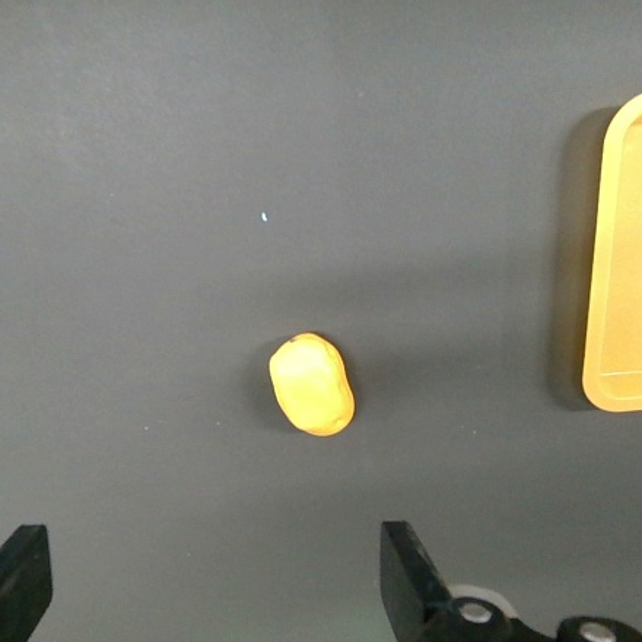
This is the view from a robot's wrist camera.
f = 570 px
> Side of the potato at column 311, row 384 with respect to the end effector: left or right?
right
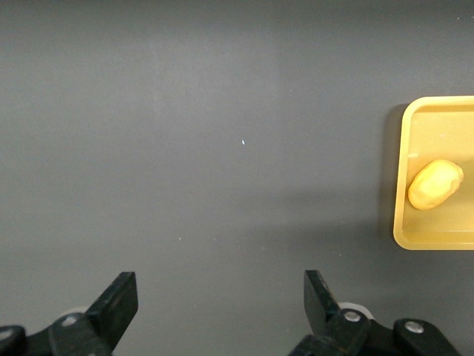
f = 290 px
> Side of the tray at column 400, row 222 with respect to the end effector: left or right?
right
